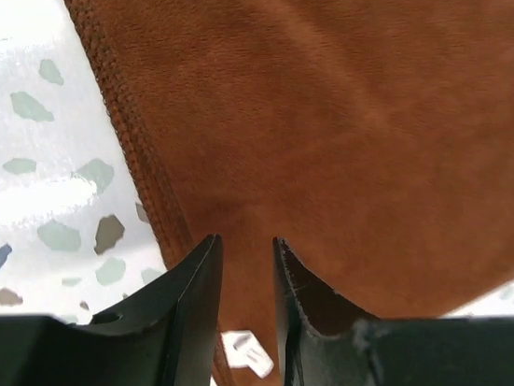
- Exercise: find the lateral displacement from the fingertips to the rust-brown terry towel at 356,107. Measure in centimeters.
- I'd say 5.3cm right.
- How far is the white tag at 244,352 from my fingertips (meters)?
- Estimated at 0.096m.
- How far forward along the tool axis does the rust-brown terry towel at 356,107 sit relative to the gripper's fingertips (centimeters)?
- Roughly 6.5cm ahead of the tips.
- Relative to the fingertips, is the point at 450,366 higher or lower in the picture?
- In the picture, the point at 450,366 appears lower than the fingertips.
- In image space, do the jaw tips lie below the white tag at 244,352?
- No.
